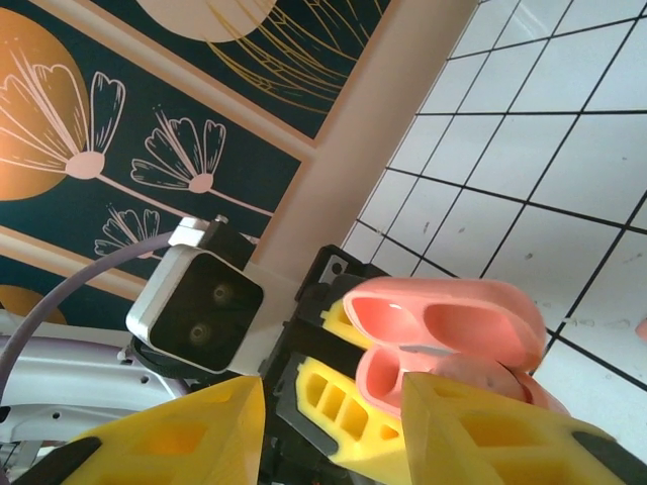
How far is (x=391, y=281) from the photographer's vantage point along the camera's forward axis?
0.12m

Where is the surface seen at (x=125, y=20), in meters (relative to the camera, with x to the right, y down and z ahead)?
(-0.283, -0.325, 0.568)

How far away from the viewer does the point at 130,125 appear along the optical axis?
0.61m

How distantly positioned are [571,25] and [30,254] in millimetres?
799

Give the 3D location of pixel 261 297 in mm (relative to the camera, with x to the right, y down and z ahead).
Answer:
(-27, 22, 176)

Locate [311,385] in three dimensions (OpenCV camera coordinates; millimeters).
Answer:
(-4, 54, 156)

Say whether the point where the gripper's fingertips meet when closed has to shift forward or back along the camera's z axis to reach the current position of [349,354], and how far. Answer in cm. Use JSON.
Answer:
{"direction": "forward", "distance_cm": 7.4}

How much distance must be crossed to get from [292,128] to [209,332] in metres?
0.58

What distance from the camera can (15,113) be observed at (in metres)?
0.56

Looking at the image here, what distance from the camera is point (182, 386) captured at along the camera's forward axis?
0.29 meters

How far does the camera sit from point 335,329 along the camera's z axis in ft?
0.54

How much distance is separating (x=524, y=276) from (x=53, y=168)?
647mm

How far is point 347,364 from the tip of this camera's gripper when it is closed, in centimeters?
7.5

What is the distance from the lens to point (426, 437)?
7.3 centimetres

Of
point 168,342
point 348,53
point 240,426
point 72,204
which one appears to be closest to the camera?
point 240,426

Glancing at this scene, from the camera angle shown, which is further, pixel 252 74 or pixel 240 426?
pixel 252 74

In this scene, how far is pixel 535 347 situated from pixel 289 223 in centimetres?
65.6

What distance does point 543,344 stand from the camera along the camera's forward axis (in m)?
0.09

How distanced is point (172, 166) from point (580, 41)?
1.875 ft

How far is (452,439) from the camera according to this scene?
0.199 feet

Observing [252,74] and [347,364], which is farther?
[252,74]

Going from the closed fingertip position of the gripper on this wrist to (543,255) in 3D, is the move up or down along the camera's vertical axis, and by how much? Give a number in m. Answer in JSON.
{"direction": "up", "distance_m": 0.027}

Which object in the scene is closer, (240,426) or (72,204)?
(240,426)

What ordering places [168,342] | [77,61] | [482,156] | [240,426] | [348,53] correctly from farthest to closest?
[348,53] → [77,61] → [482,156] → [168,342] → [240,426]

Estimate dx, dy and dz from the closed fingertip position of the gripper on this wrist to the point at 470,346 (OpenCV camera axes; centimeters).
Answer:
(3.5, -1.0, 0.6)

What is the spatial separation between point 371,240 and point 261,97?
0.979ft

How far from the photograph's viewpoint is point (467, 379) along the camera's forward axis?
9.6 cm
